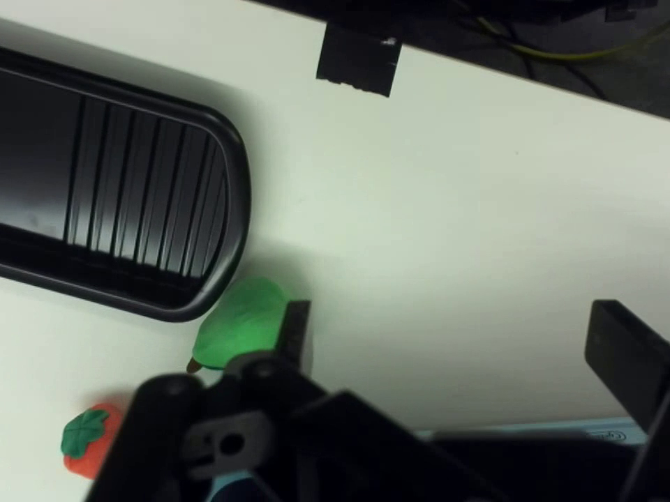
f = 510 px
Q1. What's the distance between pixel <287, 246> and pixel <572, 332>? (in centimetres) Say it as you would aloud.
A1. twenty-two centimetres

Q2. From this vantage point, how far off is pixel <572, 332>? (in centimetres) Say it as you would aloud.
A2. thirty-seven centimetres

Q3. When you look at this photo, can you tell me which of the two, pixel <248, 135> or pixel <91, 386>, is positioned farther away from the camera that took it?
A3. pixel <91, 386>

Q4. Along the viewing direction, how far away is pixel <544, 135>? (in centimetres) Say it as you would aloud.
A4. thirty-four centimetres

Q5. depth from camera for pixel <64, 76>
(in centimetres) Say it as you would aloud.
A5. thirty-three centimetres

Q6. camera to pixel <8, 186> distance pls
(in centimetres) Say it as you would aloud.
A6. thirty-eight centimetres

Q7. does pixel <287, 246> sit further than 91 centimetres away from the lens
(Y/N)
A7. N

